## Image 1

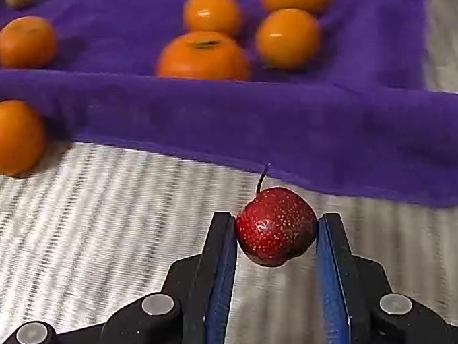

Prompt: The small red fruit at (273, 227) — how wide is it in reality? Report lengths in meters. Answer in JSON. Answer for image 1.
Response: {"result_m": 0.021}

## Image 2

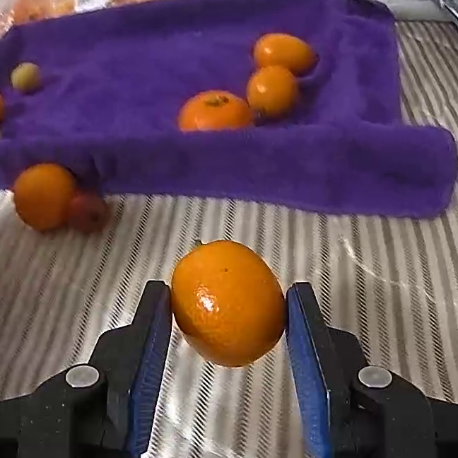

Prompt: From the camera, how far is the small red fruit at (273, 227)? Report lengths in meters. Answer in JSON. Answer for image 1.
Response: {"result_m": 0.109}

